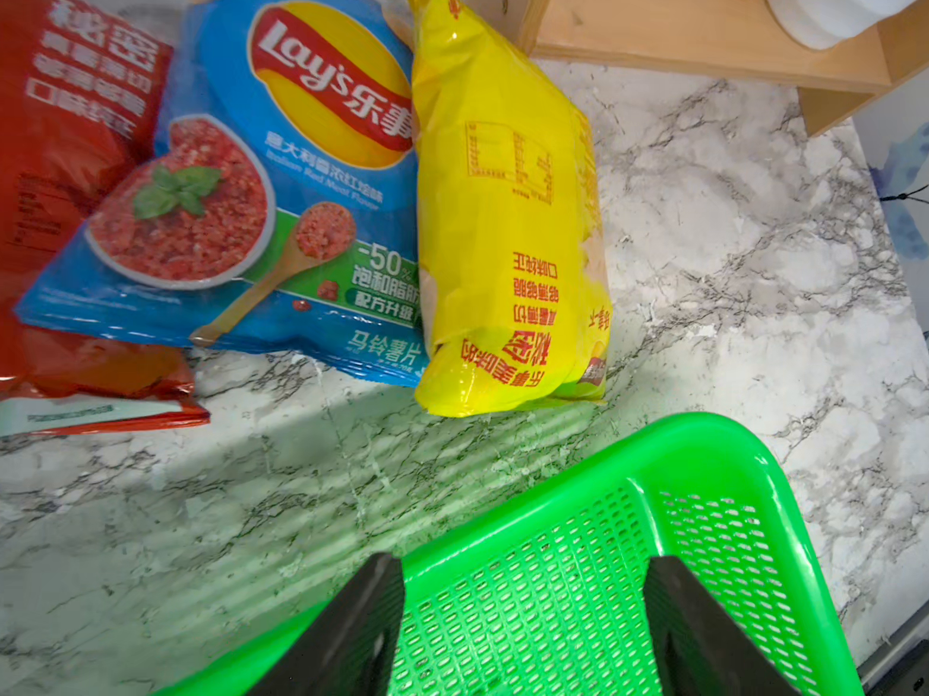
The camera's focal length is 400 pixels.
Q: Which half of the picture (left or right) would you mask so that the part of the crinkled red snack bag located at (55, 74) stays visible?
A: right
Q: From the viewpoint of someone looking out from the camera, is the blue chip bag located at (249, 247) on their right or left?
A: left
